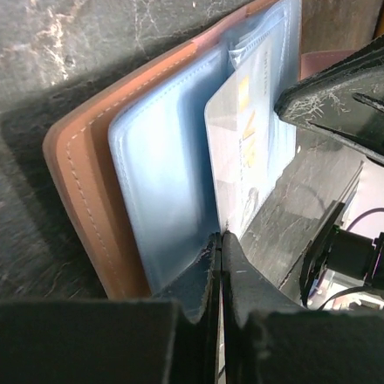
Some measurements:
Looking at the image, how far left or right of the fingertips is the open tan leather card holder at (86, 180) (cm)? Round it. Spell it out. three centimetres left
Need depth of the open tan leather card holder at (86, 180) from the camera. Answer in cm. Round it. Spell it out. eight centimetres
